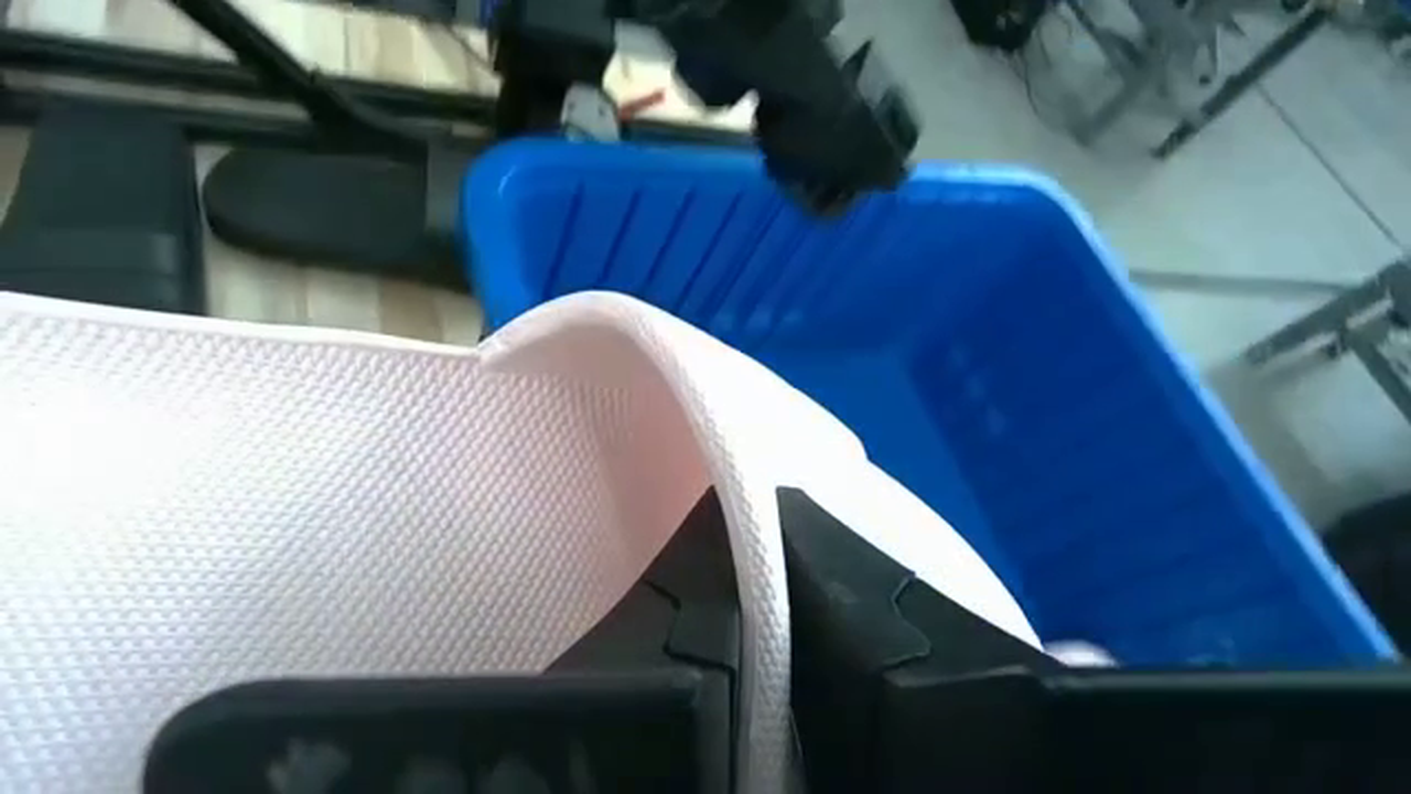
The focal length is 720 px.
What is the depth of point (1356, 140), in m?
4.354
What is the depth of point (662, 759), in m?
0.035
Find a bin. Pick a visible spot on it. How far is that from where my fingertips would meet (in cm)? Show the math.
Where the fingertips would meet: pixel (771, 517), depth ≈ 10.9 cm
Bin: pixel (938, 307), depth ≈ 61.4 cm
Ahead = object depth − fingertip depth = 61.4 − 10.9 = 50.5 cm
Right of the fingertips ≈ 19.2 cm
Down from the fingertips ≈ -9.2 cm
Total distance = √(ahead² + right² + down²) = √(50.5² + 19.2² + (-9.2)²) = 54.8 cm
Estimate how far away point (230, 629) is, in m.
0.132
